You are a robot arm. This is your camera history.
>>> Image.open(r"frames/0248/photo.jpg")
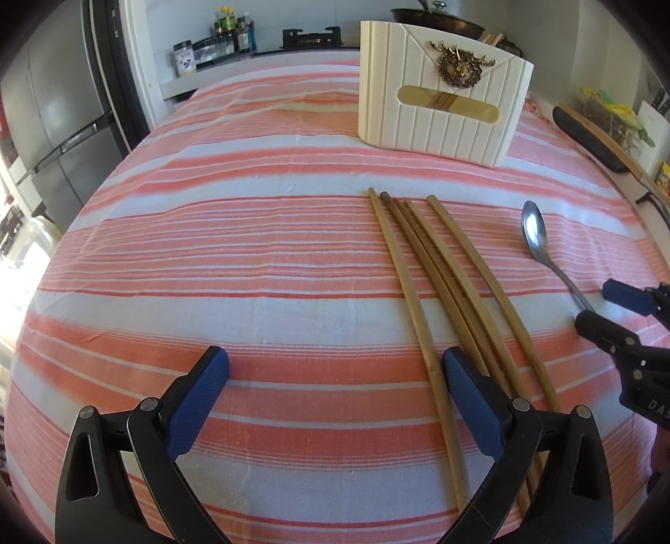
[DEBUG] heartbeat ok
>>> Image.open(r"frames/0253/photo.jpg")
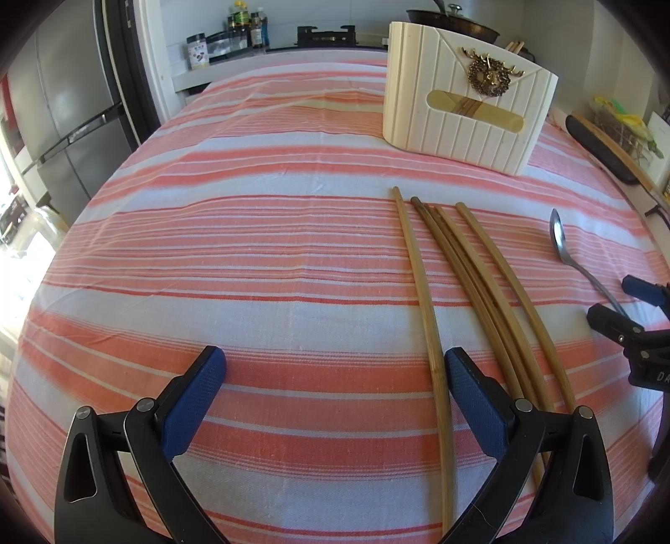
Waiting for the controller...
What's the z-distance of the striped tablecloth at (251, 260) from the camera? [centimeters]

13.9 centimeters

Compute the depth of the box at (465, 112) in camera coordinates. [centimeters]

16.7 centimeters

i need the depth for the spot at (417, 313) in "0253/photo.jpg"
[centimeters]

12.0 centimeters

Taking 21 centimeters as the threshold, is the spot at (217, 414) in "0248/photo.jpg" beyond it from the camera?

nope

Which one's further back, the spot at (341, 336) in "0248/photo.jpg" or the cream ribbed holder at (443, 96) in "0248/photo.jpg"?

the cream ribbed holder at (443, 96) in "0248/photo.jpg"

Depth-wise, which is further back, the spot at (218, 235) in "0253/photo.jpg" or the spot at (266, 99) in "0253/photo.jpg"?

the spot at (266, 99) in "0253/photo.jpg"

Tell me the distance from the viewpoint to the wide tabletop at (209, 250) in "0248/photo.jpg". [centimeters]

14.7 centimeters

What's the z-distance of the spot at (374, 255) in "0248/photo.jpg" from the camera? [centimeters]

14.3 centimeters

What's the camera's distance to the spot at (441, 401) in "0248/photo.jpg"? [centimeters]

9.5 centimeters

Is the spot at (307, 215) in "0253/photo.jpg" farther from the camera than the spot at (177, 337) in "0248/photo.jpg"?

yep

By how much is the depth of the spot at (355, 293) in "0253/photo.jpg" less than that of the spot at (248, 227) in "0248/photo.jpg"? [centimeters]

3.0 centimeters

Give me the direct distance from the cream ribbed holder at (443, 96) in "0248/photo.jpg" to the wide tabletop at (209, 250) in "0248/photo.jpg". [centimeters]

21.7 centimeters

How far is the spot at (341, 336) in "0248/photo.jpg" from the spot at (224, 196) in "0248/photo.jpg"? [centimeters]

13.7 centimeters

